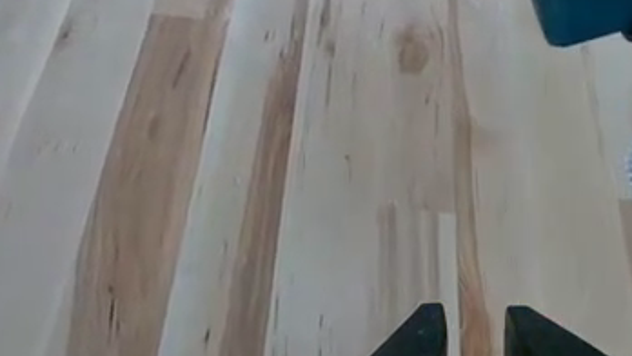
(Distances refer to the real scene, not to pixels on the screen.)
how far pixel <251, 258> from pixel <178, 157>
No need to be exact. Write numbers in words.
Seven centimetres.
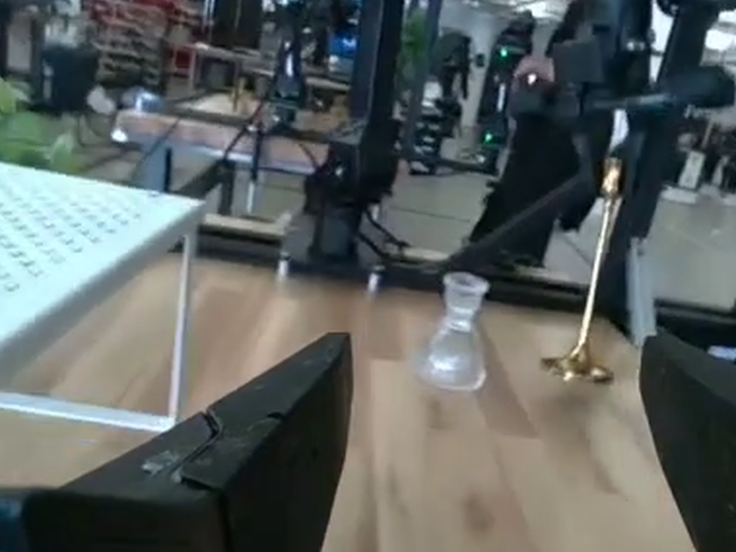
how far pixel <610, 271> from pixel <399, 362>
No need to be exact. Write numbers in words.
Thirty-seven centimetres.
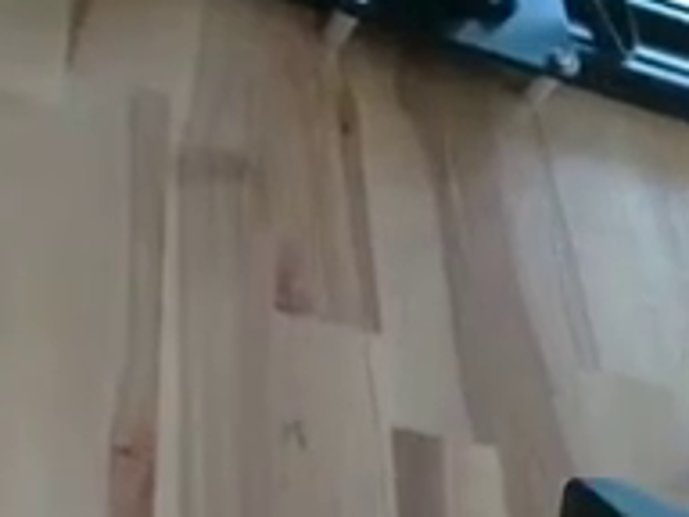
how far pixel <130, 249> from pixel <174, 508>
No need to be exact. Write numbers in words.
Ten centimetres.
